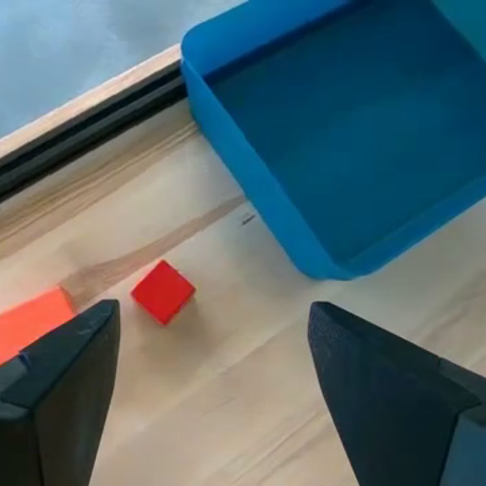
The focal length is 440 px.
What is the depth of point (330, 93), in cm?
34.0
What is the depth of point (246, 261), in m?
0.305
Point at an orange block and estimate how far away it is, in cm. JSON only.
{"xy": [19, 326], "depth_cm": 25.8}
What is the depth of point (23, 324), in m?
0.258
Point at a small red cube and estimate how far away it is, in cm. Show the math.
Pixel: (162, 292)
Edge pixels: (144, 310), (181, 274)
Size in pixels = sqrt((181 - 144)^2 + (310 - 274)^2) = 52 px
True size: about 3.1 cm
Distance from the camera = focal length * true size / size in pixels = 440 * 3.1 / 52 = 26.2 cm
